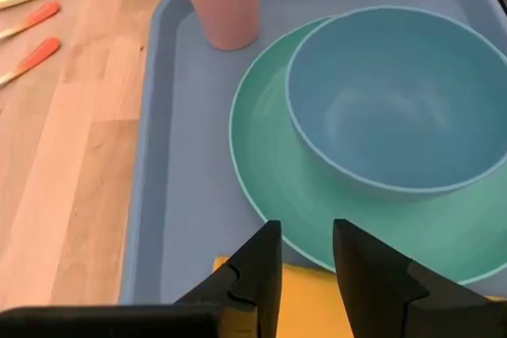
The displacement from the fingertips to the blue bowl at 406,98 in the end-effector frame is 10.0 cm right, 1.9 cm up and 18.4 cm forward.
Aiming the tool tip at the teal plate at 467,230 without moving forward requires 13.5 cm right and 7.0 cm down.
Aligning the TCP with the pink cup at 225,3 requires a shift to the left.
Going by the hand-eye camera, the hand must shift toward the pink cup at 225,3 up.
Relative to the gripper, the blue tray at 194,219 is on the left.
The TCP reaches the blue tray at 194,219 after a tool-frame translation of 7.3 cm left, 6.9 cm down and 13.7 cm forward.
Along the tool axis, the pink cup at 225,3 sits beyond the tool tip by 23.6 cm.
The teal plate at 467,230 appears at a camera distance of 24.5 cm.
